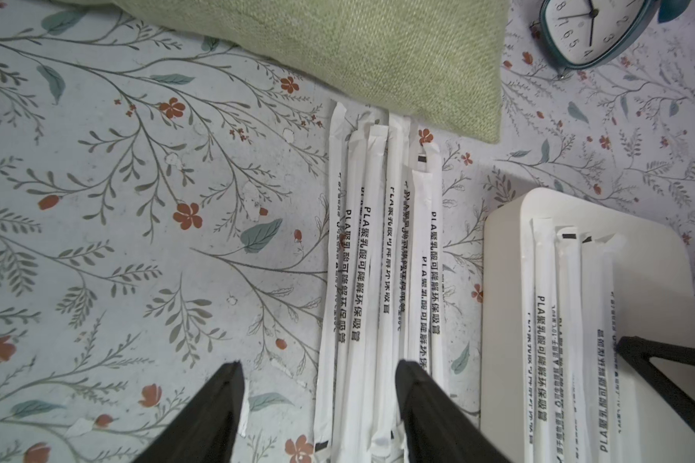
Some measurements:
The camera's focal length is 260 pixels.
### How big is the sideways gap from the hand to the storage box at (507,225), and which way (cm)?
14.3 centimeters to the right

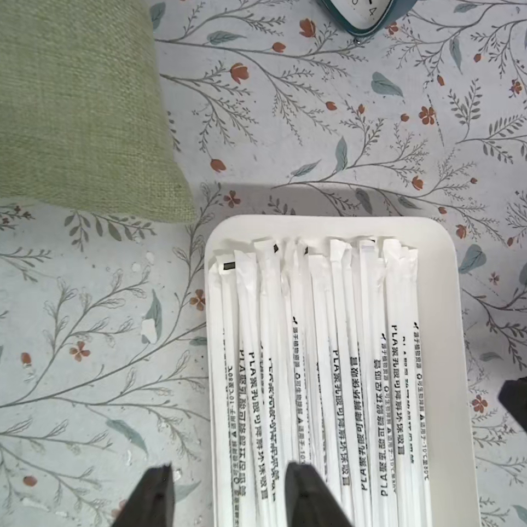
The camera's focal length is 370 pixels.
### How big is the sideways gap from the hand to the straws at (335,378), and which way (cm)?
6.8 centimeters to the right

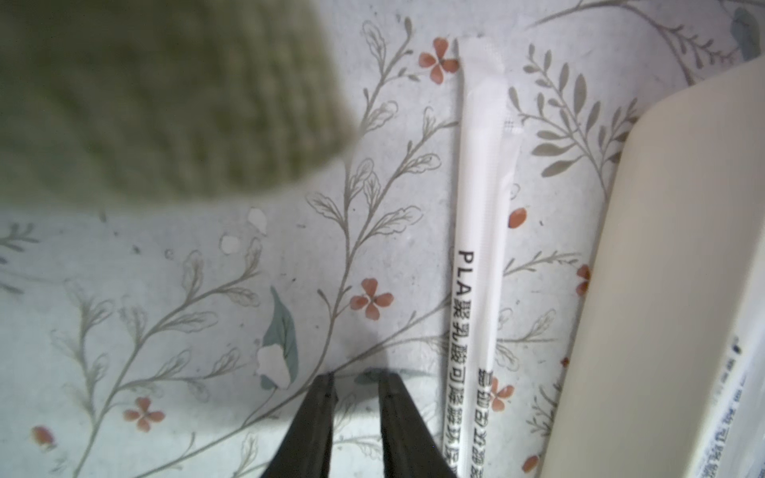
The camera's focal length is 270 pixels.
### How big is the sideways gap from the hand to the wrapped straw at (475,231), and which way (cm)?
3.7 centimeters to the right

